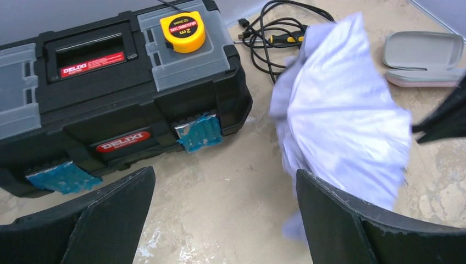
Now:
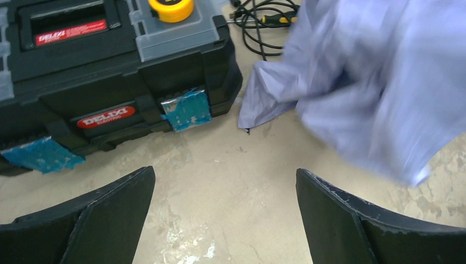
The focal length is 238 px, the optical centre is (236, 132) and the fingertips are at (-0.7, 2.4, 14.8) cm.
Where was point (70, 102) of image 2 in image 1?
[90, 130]
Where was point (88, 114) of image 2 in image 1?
[107, 139]
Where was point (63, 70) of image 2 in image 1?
[85, 100]
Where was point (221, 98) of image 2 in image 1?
[231, 121]
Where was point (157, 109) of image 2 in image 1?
[171, 133]
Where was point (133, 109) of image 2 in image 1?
[148, 133]
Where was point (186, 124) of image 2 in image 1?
[198, 146]
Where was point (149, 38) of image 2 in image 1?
[164, 69]
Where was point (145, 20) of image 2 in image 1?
[160, 51]
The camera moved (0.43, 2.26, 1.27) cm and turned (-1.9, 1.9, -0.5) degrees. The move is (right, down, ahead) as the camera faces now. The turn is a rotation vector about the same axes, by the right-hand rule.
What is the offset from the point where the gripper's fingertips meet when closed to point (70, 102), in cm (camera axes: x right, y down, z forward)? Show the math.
Same point in image 1: (90, 130)
Lens distortion: small
With the camera's turn undone = (90, 130) rotated by (1.9, -1.9, 0.5) degrees = (79, 121)
Disparity in y = 121 - 102 = 19 px
Pixels from centre = 121 - 132 = -11 px
Depth = (focal length · move down - pixels from centre · move ahead) / disparity = (238 · 2.26 - (-11) · 1.27) / 19 = (537.88 - (-13.97)) / 19 = 551.85 / 19 = 29.0 cm
Right of the camera ≈ -20.5 cm
Down from the camera ≈ -3.8 cm
From the fingertips = (right, down, depth) - fingertips = (-20.5, -3.8, 29.0) - (-0.7, 2.4, 14.8) = (-19.8, -6.2, 14.2) cm
Between the fingers? no
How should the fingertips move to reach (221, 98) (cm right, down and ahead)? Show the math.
Same point in image 1: (231, 121)
Lens distortion: small
With the camera's turn undone = (231, 121) rotated by (1.9, -1.9, 0.5) degrees = (223, 113)
Disparity in y = 113 - 98 = 15 px
Pixels from centre = 113 - 132 = -19 px
Depth = (focal length · move down - pixels from centre · move ahead) / disparity = (238 · 2.26 - (-19) · 1.27) / 15 = (537.88 - (-24.13)) / 15 = 562.01 / 15 = 37.5 cm
Right of the camera = (x - centre x) · depth / focal length = (221 - 236) · 37.5 / 238 = -2.4 cm
Down from the camera = (y - centre y) · depth / focal length = (98 - 132) · 37.5 / 238 = -5.4 cm
From the fingertips = (right, down, depth) - fingertips = (-2.4, -5.4, 37.5) - (-0.7, 2.4, 14.8) = (-1.7, -7.8, 22.7) cm
Between the fingers? no
